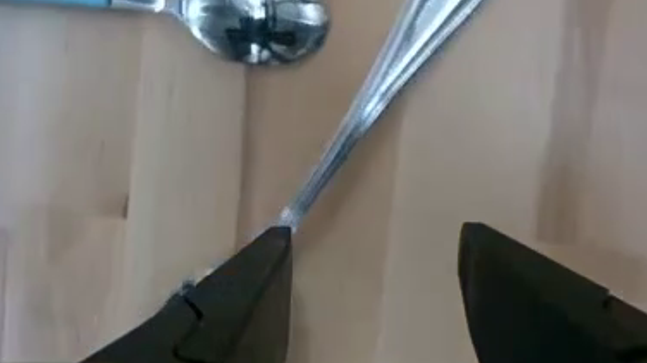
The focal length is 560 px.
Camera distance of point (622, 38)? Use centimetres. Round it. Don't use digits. Sixteen centimetres.
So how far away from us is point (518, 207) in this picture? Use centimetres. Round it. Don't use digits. Seventeen centimetres.
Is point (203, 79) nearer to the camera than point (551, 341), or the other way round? Point (551, 341).
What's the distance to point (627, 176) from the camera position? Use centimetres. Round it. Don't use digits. Seventeen centimetres.
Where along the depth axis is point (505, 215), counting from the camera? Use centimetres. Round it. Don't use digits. Seventeen centimetres.
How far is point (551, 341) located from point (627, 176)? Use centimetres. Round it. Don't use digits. Eleven centimetres.
